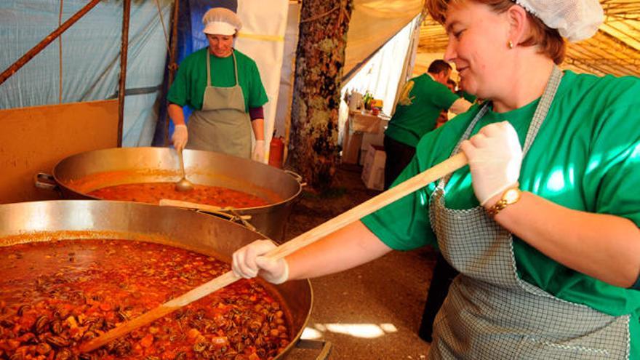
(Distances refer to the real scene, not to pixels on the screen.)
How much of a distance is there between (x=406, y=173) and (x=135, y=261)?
1.26 metres

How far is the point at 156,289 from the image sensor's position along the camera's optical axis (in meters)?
1.90

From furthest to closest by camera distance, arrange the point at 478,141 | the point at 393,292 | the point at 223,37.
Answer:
the point at 393,292 > the point at 223,37 > the point at 478,141

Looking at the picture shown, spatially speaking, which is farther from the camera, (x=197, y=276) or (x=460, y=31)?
(x=197, y=276)

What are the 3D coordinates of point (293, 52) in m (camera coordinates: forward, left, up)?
(7.03, 0.40, 1.92)

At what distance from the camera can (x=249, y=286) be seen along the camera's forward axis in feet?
6.78

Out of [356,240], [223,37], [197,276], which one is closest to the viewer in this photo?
[356,240]

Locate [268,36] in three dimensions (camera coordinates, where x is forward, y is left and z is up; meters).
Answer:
(4.72, 0.52, 1.45)

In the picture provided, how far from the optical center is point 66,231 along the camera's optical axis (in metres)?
2.11

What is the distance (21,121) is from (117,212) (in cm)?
114

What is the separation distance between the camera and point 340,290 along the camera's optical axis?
4379mm

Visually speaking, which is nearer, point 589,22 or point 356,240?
point 589,22

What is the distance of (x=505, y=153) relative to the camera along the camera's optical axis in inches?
44.8

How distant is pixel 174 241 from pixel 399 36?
8.23m

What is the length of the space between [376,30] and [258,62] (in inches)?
148

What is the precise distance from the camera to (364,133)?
29.9 feet

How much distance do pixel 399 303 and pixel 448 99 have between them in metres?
2.78

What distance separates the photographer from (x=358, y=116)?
8.83 meters

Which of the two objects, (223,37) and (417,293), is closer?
(223,37)

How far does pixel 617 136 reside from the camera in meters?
1.11

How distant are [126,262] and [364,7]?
6439 mm

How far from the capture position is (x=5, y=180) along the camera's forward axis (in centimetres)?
272

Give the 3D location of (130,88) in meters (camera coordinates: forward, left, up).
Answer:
(4.34, 1.76, 0.85)
